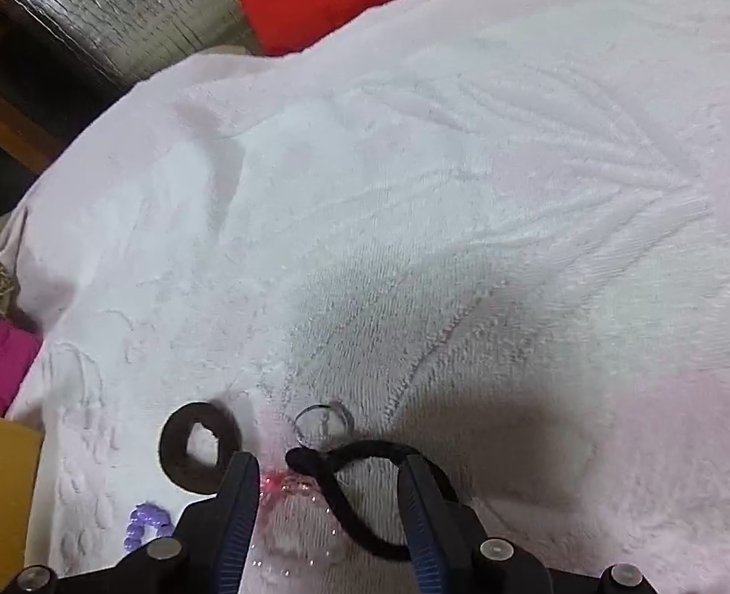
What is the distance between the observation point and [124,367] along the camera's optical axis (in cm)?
26.9

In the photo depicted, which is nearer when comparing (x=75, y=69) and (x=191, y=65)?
(x=191, y=65)

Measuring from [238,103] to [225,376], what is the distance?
298 mm

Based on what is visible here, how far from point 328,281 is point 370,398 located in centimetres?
6.6

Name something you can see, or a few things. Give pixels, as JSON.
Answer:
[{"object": "black hair tie", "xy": [372, 512]}]

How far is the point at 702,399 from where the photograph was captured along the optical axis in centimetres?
10.1

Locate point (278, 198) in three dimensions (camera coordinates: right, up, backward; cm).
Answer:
(-5.3, 6.2, -27.1)

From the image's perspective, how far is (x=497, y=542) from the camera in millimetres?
73

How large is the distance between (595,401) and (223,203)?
0.272m

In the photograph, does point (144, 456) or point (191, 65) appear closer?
point (144, 456)

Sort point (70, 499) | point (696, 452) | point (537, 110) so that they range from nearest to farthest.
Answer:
point (696, 452)
point (537, 110)
point (70, 499)

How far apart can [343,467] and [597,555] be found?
91 millimetres

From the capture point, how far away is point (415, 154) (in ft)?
0.733

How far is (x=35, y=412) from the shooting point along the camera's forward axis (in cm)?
32.4

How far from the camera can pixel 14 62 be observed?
600mm

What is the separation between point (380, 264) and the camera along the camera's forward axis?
0.630 ft

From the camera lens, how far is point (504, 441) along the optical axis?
12.6 centimetres

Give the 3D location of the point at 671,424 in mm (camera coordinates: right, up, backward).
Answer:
(90, -33, -103)
